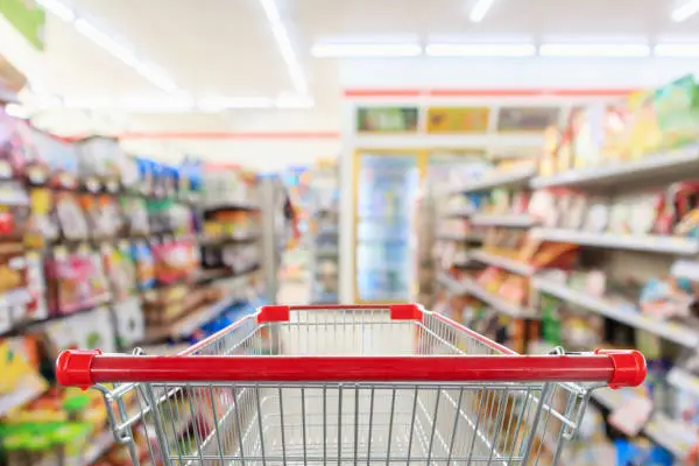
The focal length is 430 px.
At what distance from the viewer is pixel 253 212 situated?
5.64 meters

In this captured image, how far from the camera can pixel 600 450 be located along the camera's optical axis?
1.99m

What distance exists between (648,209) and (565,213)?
0.67m

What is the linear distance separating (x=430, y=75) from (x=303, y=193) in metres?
4.36

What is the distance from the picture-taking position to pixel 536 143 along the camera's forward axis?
630 centimetres

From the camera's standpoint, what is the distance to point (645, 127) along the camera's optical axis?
5.96 ft

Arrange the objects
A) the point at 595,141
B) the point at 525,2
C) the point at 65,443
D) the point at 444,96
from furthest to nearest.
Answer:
the point at 444,96, the point at 525,2, the point at 595,141, the point at 65,443

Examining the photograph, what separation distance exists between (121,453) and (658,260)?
3.11m

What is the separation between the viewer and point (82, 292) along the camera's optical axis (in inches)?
86.2

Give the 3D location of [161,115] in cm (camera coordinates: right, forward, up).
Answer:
(-435, 986, 270)

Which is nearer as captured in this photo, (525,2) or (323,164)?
(525,2)

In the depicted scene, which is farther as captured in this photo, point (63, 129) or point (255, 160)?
point (255, 160)

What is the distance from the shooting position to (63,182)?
2.08m

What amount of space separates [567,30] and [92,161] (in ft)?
18.9

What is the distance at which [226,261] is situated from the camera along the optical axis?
473cm

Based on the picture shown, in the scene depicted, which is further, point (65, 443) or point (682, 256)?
point (682, 256)

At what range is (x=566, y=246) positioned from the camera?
105 inches

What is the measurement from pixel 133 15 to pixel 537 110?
17.8 ft

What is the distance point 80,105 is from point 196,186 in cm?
680

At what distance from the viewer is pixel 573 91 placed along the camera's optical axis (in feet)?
21.2

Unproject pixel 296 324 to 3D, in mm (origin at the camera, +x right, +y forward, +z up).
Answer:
(-157, 1263, -270)

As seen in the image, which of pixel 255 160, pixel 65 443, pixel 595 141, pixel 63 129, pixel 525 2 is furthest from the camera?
pixel 255 160

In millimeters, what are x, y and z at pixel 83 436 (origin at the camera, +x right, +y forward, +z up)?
(-1170, 1878, -893)
